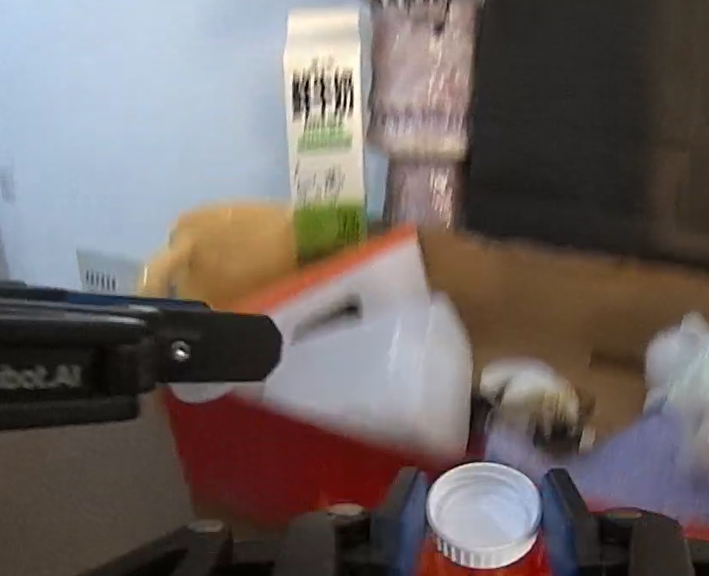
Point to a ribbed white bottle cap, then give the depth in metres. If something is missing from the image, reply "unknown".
(x=485, y=526), 0.12 m
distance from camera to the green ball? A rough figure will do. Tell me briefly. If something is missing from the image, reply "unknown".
unknown
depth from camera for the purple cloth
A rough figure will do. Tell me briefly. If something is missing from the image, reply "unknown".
The distance from the camera to the purple cloth is 0.23 m.
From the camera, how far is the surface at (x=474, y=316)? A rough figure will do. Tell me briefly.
Measured from the camera, the surface at (x=474, y=316) is 0.43 m away.
